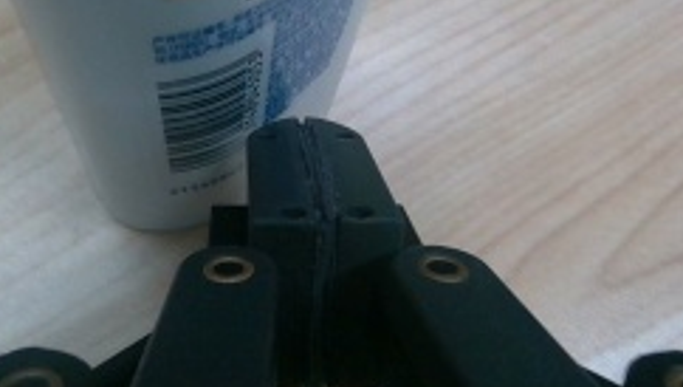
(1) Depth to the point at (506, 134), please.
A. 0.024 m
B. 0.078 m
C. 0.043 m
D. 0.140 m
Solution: D. 0.140 m
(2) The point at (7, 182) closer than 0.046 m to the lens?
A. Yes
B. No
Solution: B. No
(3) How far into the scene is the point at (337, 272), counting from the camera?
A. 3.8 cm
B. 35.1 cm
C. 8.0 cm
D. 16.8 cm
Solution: C. 8.0 cm
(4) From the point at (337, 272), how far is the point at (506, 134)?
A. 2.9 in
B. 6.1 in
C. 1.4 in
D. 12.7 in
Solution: A. 2.9 in
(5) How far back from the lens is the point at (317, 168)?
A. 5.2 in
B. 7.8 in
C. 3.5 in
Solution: C. 3.5 in
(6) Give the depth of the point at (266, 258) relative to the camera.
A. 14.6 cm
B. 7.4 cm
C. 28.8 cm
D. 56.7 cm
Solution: B. 7.4 cm
